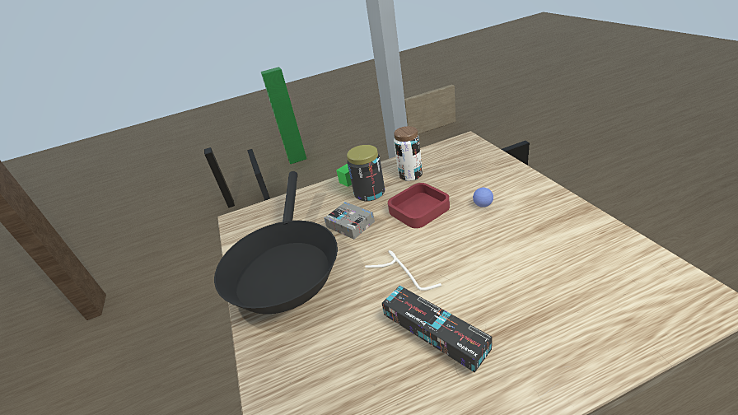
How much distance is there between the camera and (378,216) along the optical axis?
0.90m

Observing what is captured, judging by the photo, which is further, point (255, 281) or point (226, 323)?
point (226, 323)

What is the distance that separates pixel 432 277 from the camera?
726 millimetres

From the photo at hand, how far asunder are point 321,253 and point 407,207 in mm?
224

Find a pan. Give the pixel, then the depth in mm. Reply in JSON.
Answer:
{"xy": [277, 263], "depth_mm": 821}

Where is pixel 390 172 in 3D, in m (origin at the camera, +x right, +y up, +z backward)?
(0.055, 0.092, -1.050)

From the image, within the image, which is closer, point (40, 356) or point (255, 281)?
point (255, 281)

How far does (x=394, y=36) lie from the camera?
196.1cm

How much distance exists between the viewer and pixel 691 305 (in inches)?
23.56

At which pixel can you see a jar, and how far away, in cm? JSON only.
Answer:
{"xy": [408, 153], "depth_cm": 94.8}

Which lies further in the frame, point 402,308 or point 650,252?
point 650,252

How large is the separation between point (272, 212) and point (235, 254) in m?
0.19

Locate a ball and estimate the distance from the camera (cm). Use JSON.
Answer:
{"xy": [483, 197], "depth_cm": 84.1}

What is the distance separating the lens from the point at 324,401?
0.57 m

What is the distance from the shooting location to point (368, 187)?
0.93 m

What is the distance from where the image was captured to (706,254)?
5.949 feet

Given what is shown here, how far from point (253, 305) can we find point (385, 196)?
1.304 feet

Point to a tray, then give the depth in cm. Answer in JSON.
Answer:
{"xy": [418, 204], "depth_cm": 90.9}

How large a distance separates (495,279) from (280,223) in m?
0.45

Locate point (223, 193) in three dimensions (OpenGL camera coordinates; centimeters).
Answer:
(-99.5, 9.3, -273.2)

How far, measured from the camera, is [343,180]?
1.02 m
